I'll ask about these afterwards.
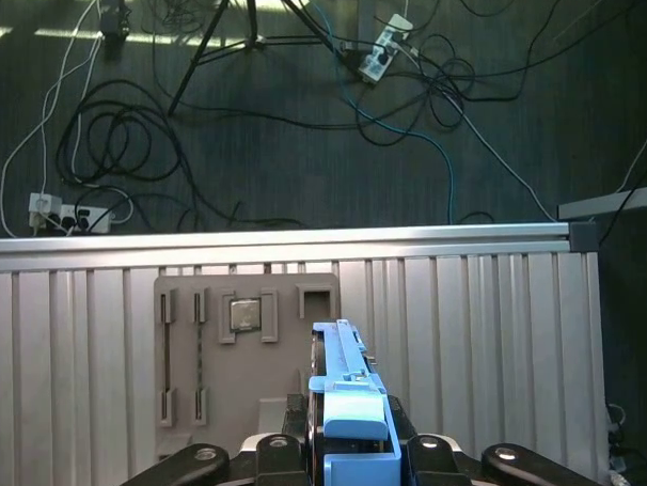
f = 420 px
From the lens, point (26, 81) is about one hundred twenty-nine centimetres away.
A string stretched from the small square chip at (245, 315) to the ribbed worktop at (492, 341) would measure thirty centimetres.
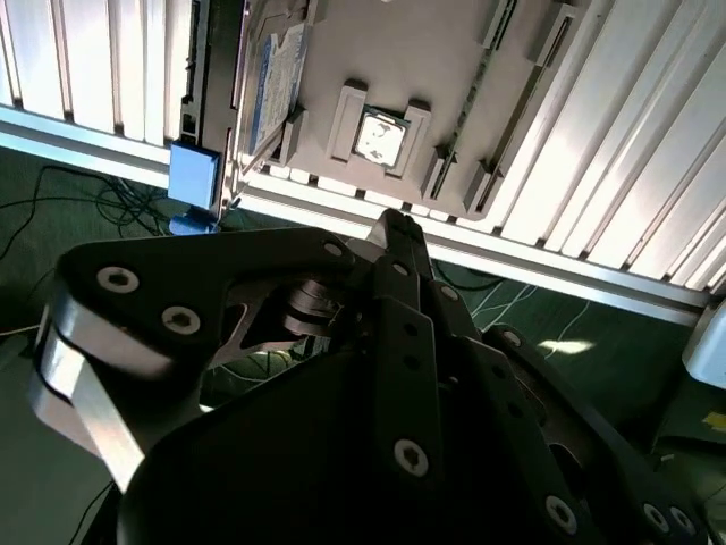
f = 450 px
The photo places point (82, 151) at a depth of thirty-seven centimetres.
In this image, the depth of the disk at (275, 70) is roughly twenty-three centimetres.
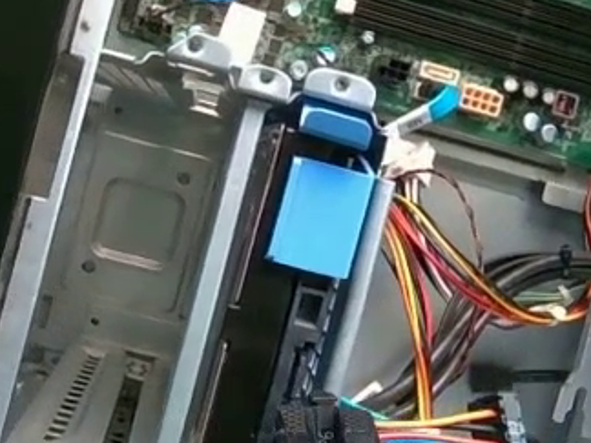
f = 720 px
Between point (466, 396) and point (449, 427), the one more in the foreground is point (449, 427).
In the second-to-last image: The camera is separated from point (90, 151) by thirty-seven centimetres.
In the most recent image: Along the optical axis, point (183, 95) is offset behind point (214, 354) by eight centimetres.
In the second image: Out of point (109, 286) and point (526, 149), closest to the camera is point (109, 286).
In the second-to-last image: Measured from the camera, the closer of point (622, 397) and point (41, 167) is point (41, 167).
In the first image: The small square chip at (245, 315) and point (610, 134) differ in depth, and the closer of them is the small square chip at (245, 315).
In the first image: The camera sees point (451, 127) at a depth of one hundred forty-four centimetres.
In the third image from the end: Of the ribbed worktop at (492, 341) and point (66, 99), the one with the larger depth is point (66, 99).
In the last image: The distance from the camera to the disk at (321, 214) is seventeen centimetres.
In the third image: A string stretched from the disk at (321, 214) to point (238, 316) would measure three centimetres.
